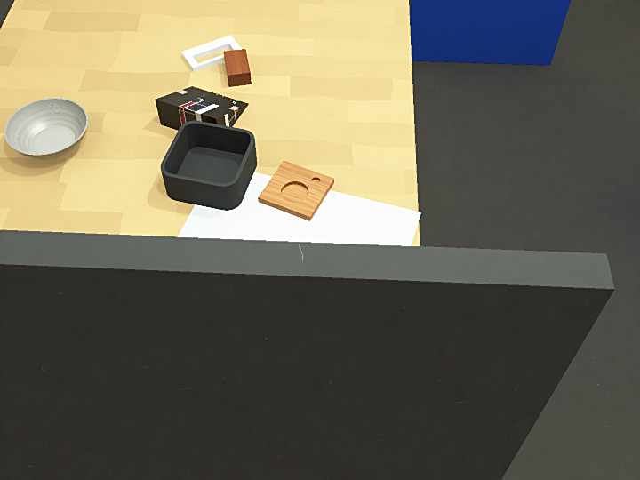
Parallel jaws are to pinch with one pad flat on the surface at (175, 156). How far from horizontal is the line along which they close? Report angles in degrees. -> 0
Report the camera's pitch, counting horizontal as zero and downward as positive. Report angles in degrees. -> 53
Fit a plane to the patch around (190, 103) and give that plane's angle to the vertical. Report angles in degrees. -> 62
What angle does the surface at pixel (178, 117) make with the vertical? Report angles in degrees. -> 0
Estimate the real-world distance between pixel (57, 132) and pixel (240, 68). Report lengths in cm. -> 32
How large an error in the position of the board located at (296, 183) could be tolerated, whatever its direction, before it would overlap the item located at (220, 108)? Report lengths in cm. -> 11
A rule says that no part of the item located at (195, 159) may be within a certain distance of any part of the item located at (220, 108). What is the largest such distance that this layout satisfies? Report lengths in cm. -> 1
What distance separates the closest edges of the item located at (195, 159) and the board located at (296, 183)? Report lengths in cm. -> 2
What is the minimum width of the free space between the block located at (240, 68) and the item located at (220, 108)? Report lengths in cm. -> 2
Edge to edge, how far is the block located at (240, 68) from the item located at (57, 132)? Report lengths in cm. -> 24
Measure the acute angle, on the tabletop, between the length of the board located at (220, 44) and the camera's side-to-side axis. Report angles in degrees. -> 30
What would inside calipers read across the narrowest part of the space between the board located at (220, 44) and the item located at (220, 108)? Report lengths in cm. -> 4
